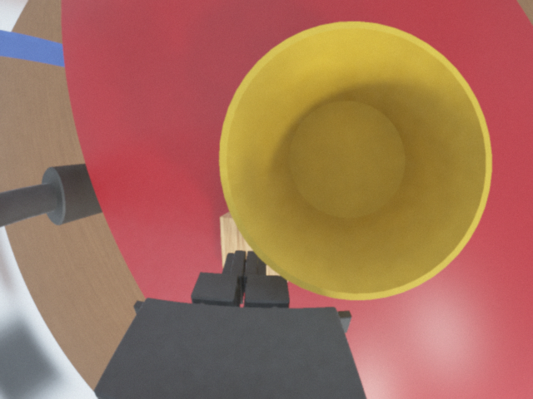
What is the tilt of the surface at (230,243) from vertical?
approx. 90 deg

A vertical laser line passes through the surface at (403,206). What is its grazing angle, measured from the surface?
approx. 8 deg

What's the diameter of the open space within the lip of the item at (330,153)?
approx. 11.3cm

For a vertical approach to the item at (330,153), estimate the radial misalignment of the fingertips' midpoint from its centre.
approx. 9.9cm

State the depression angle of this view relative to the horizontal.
approx. 72 deg

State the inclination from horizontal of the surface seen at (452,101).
approx. 85 deg

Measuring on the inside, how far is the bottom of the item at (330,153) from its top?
approx. 9.2cm

